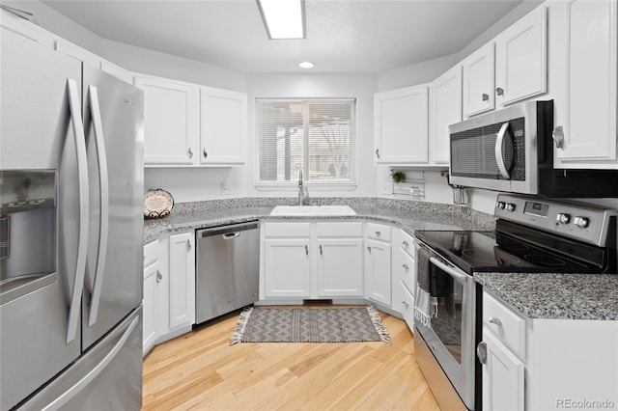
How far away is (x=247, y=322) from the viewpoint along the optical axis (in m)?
2.92

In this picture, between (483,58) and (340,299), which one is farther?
(340,299)

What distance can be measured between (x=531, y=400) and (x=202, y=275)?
2.31 metres

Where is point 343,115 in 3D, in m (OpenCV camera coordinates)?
(0.39, -1.03, 3.94)

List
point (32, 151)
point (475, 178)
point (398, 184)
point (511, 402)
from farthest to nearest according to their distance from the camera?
point (398, 184), point (475, 178), point (511, 402), point (32, 151)

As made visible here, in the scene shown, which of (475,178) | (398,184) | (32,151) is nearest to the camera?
(32,151)

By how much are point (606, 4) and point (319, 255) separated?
251 centimetres

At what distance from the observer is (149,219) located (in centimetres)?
287

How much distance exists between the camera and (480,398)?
1459 millimetres

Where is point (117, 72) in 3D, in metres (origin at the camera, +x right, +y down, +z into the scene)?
(-1.35, -0.94, 2.44)

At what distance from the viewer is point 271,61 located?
11.1ft

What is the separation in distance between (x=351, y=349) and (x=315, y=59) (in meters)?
2.60

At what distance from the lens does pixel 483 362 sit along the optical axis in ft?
4.55

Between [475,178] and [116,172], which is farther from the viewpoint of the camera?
[475,178]

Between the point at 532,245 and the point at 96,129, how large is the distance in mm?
1991

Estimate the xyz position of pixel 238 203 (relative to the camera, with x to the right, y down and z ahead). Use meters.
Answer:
(-0.77, -0.03, 3.82)

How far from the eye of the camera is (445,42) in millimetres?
2916

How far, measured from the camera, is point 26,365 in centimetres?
94

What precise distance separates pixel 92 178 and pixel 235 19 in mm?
1830

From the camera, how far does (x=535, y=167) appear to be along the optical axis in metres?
1.47

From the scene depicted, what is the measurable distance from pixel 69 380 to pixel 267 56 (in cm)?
294

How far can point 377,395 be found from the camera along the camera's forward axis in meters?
1.98

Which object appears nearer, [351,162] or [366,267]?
[366,267]
